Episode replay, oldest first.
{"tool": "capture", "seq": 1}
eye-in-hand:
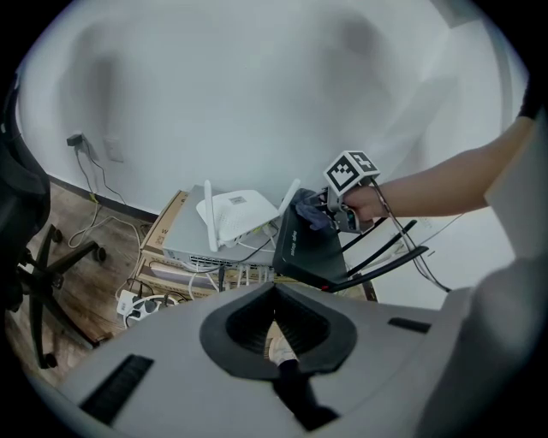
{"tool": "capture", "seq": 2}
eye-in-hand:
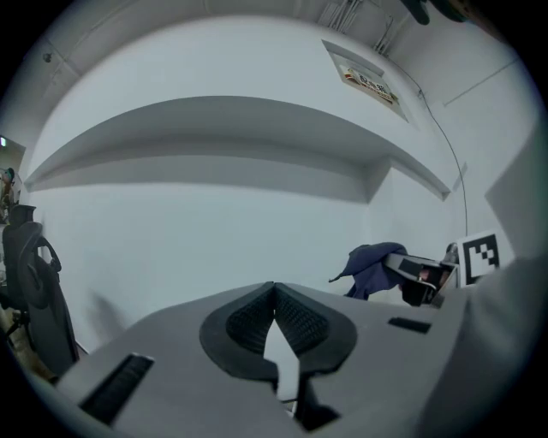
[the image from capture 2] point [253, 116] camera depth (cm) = 27
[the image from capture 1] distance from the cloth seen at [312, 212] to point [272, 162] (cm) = 19
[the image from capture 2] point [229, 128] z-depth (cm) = 31
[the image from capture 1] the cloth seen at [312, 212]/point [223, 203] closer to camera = point [223, 203]
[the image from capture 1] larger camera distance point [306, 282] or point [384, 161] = point [384, 161]
